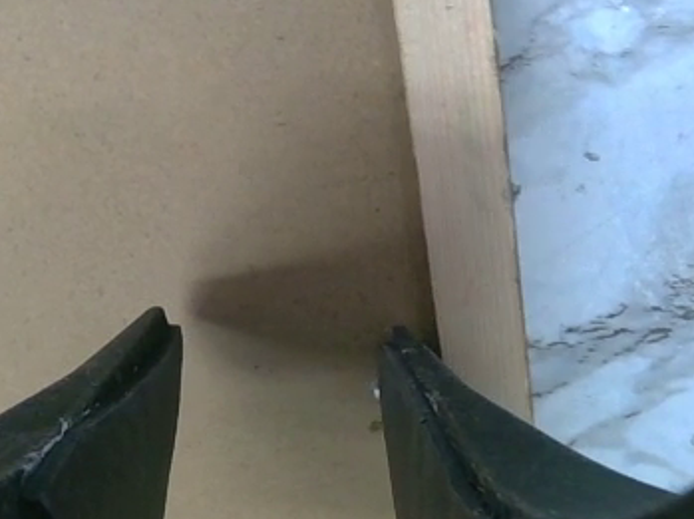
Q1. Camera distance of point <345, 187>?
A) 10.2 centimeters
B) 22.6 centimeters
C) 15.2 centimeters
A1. C

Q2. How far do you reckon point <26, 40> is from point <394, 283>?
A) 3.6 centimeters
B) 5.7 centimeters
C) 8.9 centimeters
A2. C

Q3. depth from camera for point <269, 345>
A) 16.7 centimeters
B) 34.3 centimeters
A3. A

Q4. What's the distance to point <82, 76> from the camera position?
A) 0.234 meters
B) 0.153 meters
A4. B

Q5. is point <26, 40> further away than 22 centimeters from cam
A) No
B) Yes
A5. A

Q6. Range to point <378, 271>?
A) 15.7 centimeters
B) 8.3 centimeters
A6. A

